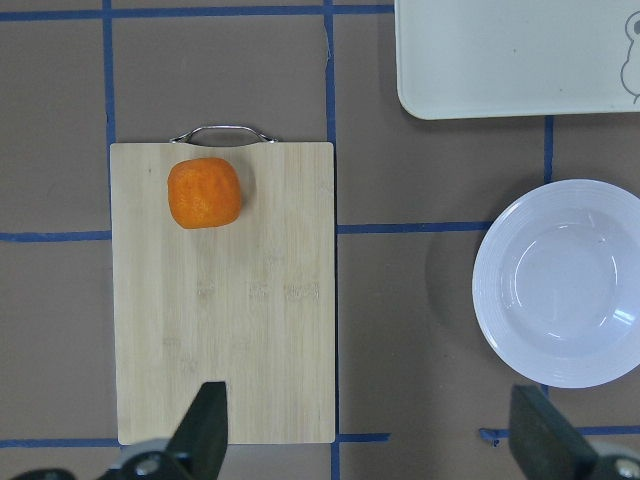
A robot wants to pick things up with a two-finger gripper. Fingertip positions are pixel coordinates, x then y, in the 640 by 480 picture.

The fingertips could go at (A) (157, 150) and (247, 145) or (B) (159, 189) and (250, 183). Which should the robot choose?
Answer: B

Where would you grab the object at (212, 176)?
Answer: [[161, 199], [249, 187]]

